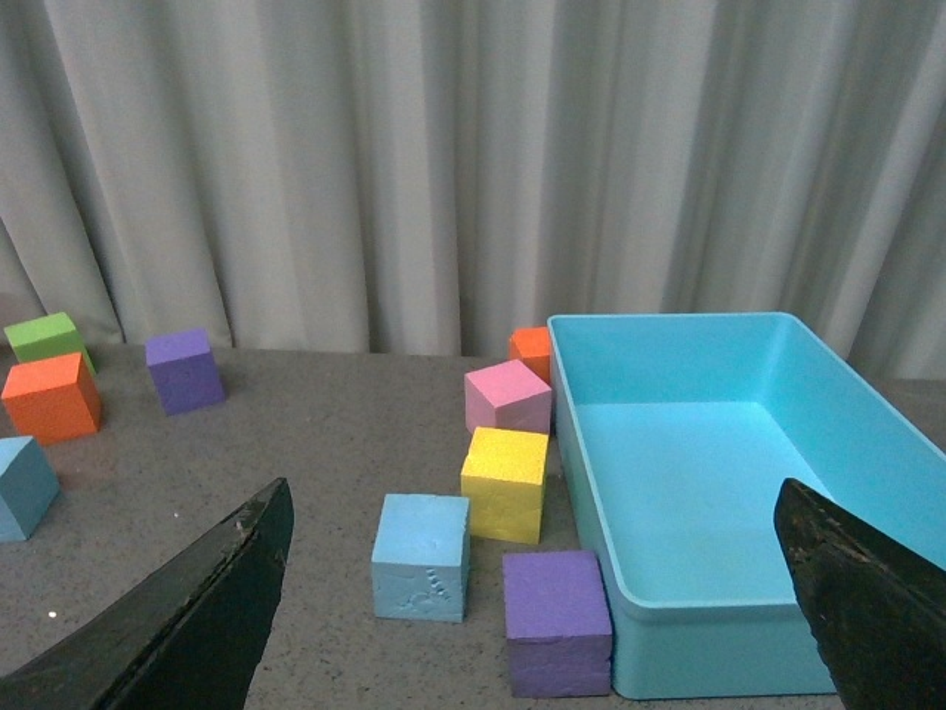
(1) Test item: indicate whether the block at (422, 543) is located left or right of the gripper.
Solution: Left.
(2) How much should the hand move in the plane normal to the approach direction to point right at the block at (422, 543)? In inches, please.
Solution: Left: 1.7 inches and down: 8.9 inches.
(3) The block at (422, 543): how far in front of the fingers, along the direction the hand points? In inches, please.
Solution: 7.8 inches.
